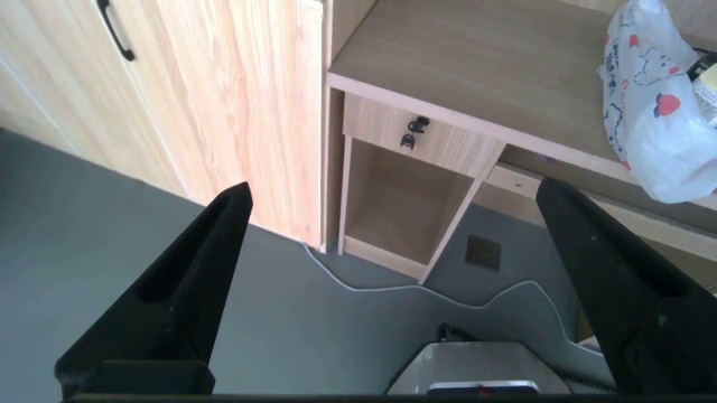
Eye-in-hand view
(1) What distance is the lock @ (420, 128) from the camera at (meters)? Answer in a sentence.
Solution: The picture puts the lock @ (420, 128) at a depth of 0.597 m.
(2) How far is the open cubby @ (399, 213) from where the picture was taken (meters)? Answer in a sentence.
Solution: By my estimate, the open cubby @ (399, 213) is 1.098 m from the camera.
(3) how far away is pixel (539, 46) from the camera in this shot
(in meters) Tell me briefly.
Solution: The picture puts pixel (539, 46) at a depth of 0.677 m.
